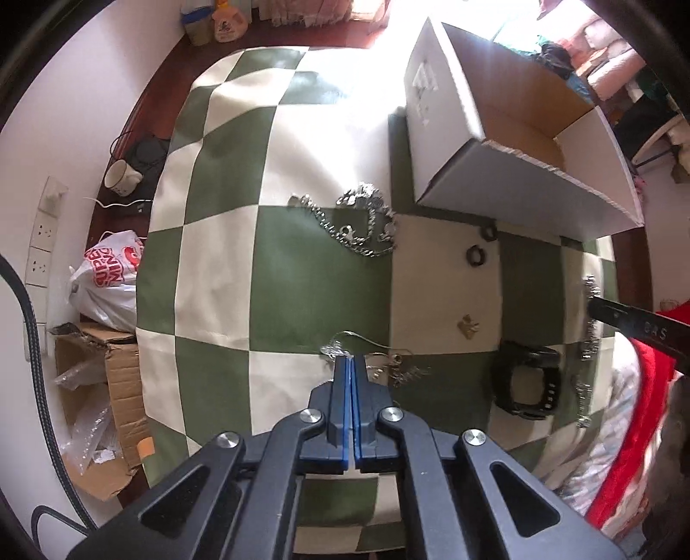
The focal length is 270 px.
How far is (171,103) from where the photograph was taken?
0.597m

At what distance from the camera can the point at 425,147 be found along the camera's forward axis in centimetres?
12.3

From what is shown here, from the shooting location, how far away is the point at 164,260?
0.164 metres

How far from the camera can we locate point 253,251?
136mm

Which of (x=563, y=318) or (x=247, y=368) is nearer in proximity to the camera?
(x=247, y=368)

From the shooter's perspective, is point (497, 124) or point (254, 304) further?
point (497, 124)

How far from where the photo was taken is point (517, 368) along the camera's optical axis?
0.149 metres

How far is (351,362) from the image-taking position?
0.118 m

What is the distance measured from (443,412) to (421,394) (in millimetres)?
21

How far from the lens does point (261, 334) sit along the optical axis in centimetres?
13.3

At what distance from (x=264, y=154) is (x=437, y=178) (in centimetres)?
10.2

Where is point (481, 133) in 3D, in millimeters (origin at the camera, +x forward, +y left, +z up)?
(78, -51, 61)

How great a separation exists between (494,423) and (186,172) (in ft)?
0.972

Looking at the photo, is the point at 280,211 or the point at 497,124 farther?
the point at 497,124

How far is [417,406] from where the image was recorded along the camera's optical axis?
140mm

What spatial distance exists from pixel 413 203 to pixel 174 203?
0.580ft

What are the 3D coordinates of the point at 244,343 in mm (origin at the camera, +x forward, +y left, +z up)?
(133, 55, -27)

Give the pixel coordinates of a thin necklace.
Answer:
(395,359)
